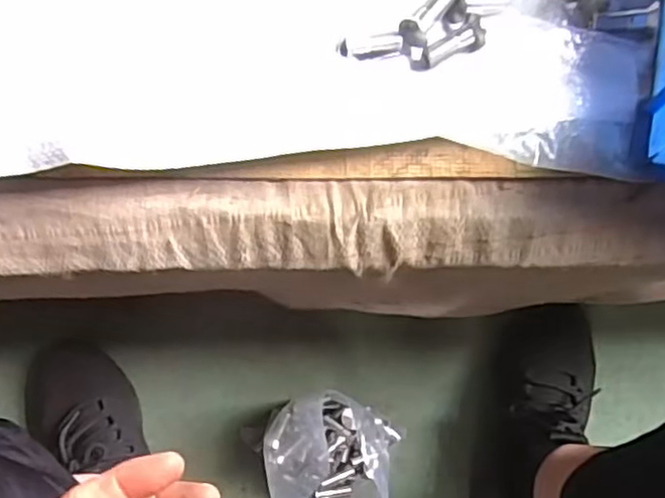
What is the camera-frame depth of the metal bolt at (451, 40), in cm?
37.3
